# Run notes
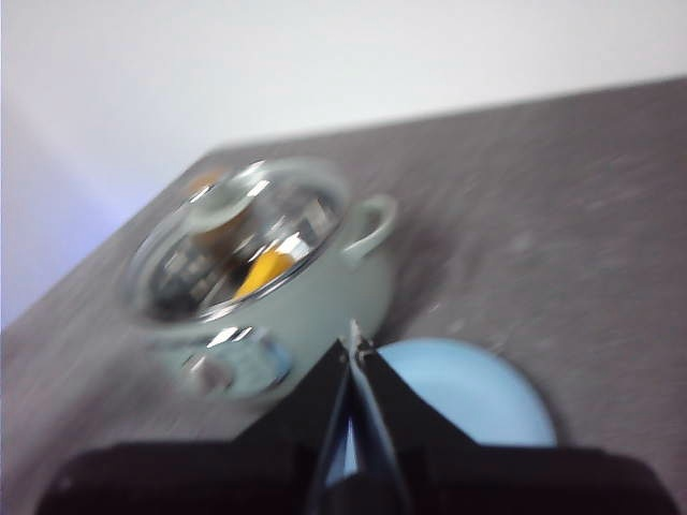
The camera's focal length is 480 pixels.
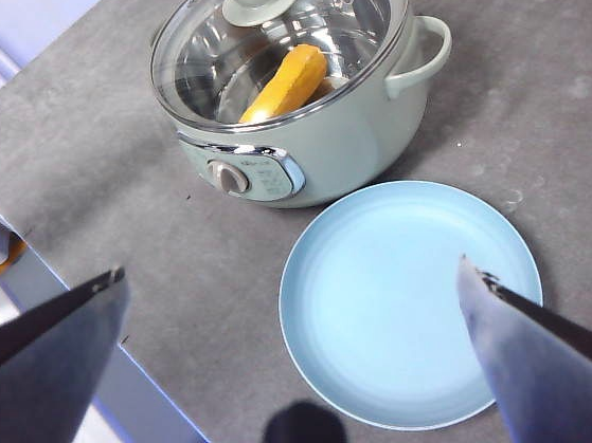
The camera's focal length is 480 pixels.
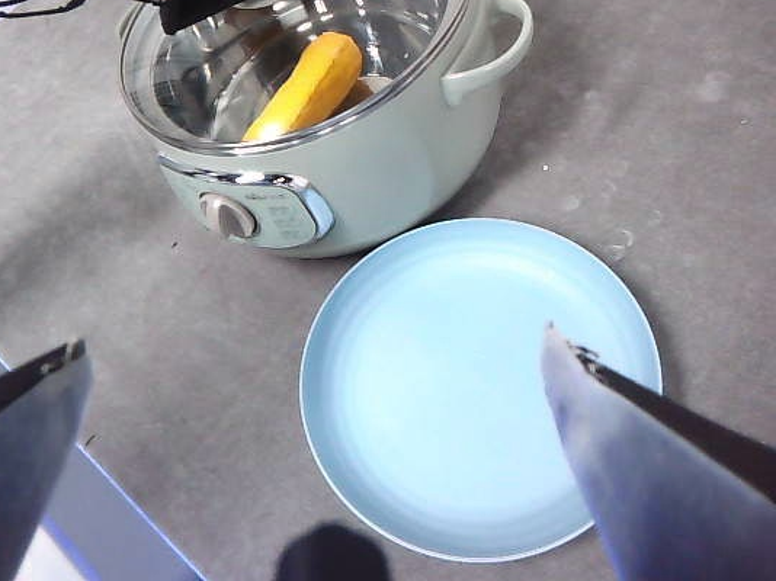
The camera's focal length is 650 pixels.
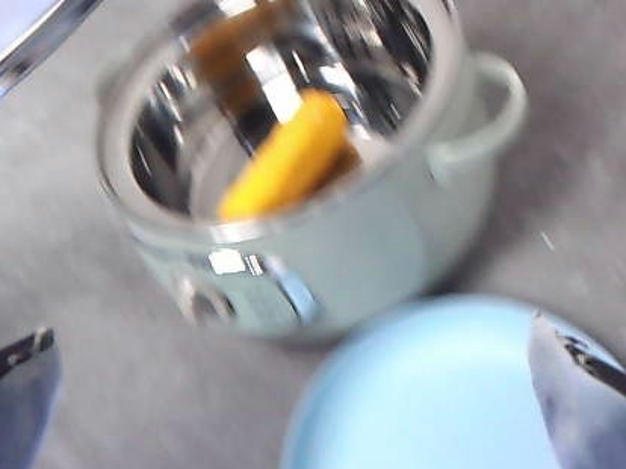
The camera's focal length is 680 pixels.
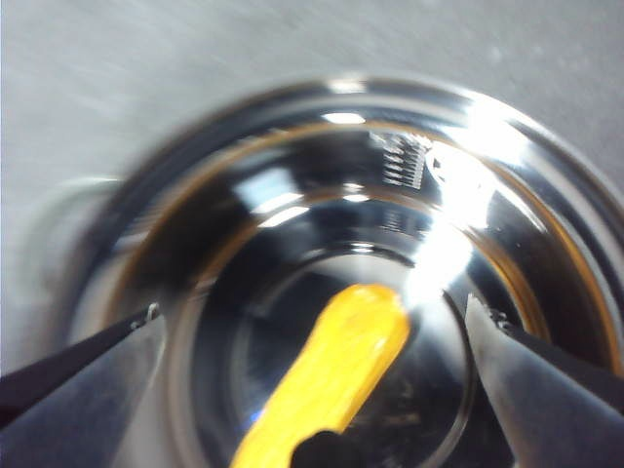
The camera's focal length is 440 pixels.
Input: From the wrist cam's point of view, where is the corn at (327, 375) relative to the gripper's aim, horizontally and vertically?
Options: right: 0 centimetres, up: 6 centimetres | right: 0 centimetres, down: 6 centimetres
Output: right: 0 centimetres, down: 6 centimetres
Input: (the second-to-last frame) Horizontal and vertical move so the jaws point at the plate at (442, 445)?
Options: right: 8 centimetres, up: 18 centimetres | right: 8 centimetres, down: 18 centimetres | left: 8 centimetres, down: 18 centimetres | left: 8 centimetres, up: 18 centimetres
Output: right: 8 centimetres, down: 18 centimetres
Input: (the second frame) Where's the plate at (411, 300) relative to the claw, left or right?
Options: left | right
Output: right
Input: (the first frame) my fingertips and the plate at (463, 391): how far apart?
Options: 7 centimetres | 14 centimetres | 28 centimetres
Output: 28 centimetres
